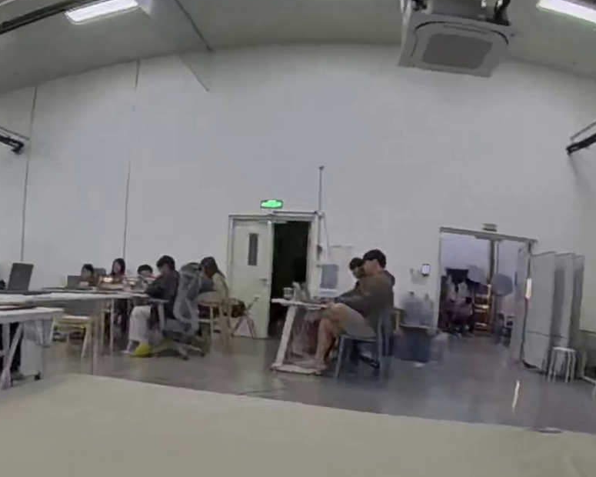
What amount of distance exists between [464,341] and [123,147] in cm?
713.9

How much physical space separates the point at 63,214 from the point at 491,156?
7866 mm

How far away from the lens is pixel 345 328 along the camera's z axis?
4096mm

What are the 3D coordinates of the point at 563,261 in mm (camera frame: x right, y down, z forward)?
(3990, 99, 5946)

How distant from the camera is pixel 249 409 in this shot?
1214 millimetres

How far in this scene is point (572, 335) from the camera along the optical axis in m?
5.702

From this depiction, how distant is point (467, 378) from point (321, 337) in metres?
2.172

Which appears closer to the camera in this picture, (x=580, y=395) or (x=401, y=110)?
(x=580, y=395)

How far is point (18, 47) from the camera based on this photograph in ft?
21.889

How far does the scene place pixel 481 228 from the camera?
7.121m

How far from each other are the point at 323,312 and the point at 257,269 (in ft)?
9.799

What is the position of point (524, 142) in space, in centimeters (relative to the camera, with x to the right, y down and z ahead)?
(400.5, -187.0, 723.3)

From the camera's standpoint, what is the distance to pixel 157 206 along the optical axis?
298.16 inches

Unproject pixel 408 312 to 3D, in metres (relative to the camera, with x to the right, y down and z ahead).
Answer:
(1.736, 1.076, 6.660)

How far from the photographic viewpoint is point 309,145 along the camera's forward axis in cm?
750.9

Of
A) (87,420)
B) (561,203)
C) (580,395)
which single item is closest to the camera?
(87,420)

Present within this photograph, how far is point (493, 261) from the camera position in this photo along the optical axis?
24.664 feet

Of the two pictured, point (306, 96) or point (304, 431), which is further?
point (306, 96)

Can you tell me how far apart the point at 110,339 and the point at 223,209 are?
3.205 metres

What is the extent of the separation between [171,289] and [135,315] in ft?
1.756

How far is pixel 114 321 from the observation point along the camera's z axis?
5.186 m

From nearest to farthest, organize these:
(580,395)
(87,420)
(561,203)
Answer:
(87,420) < (580,395) < (561,203)

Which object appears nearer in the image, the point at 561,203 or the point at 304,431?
the point at 304,431
